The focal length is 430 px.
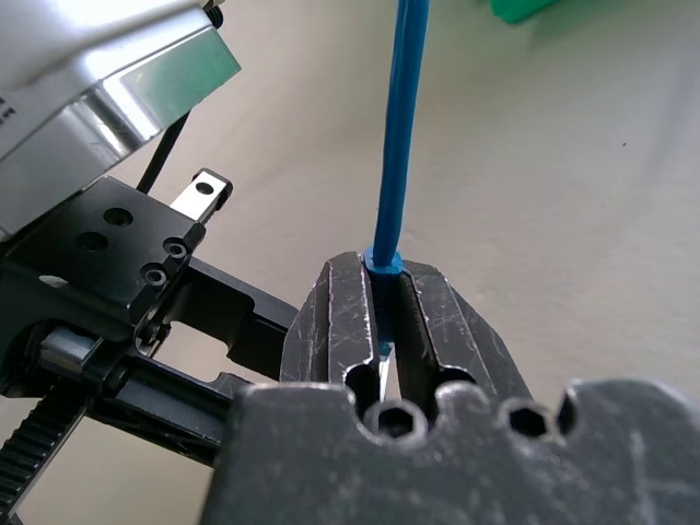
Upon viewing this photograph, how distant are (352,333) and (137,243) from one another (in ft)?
0.194

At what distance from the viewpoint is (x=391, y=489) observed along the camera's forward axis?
3.8 centimetres

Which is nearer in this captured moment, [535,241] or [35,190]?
[35,190]

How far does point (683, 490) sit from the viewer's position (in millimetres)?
35

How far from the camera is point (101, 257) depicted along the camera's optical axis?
9.1 cm

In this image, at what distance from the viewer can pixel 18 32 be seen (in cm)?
6.0

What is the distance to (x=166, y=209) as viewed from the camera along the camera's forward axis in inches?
4.30

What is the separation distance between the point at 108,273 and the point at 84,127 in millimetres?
36

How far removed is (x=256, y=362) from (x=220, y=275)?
0.095 feet

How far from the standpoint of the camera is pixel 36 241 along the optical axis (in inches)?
3.38

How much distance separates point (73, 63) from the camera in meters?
0.063

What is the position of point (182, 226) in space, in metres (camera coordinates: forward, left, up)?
(0.109, 0.041, 0.009)

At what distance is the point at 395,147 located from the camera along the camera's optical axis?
0.245ft

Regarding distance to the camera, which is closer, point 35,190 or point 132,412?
point 35,190

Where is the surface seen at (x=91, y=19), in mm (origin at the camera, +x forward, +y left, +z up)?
(65, 39, 37)

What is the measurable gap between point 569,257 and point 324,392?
4.91 inches

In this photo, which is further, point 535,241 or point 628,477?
point 535,241
